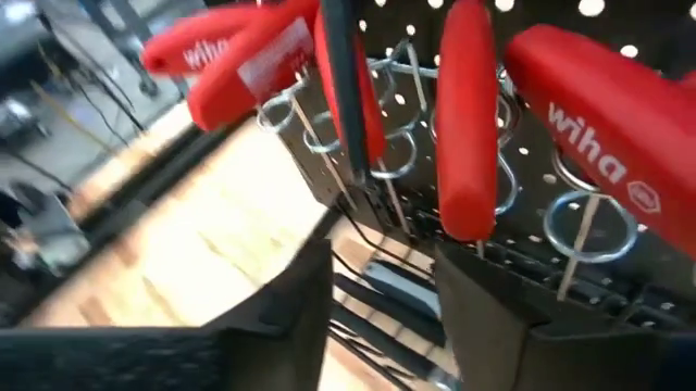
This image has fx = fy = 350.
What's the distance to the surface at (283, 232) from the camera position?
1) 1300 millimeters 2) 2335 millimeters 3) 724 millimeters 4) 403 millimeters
4
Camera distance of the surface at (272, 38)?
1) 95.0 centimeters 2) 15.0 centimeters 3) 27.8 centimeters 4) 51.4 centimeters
2
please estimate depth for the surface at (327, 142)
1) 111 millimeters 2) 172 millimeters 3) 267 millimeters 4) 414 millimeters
3
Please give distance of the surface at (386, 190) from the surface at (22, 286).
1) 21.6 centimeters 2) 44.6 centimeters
2
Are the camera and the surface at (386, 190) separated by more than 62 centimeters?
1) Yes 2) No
2
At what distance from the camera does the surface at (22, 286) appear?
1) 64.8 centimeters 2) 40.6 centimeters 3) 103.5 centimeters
2
